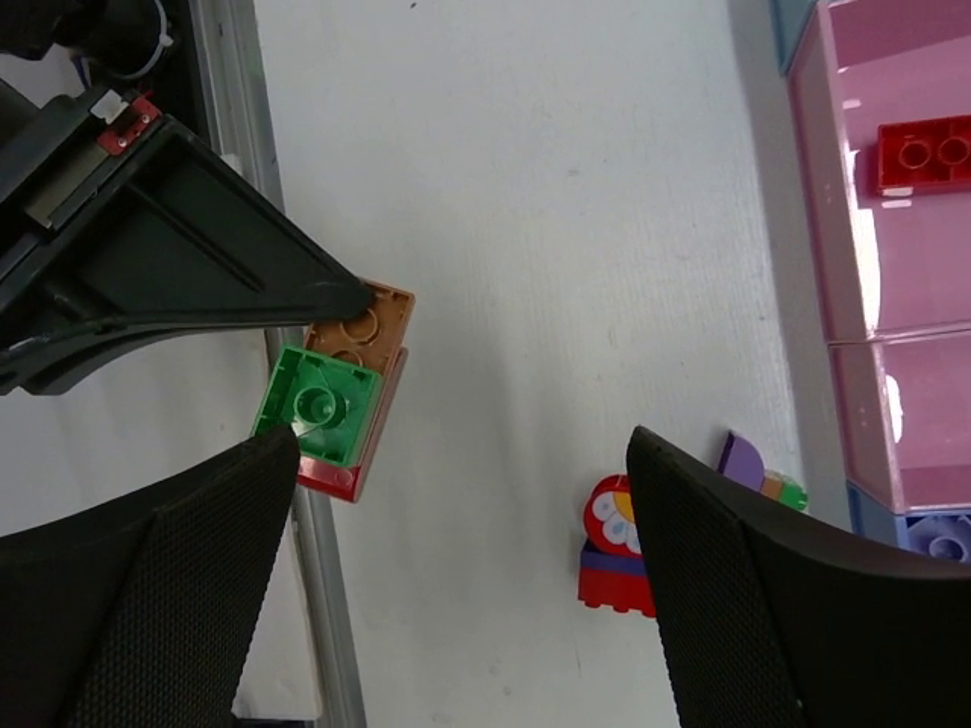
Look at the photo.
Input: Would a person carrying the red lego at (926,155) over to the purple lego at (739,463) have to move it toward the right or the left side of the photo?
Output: left
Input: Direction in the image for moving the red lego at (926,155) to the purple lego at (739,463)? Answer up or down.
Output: down
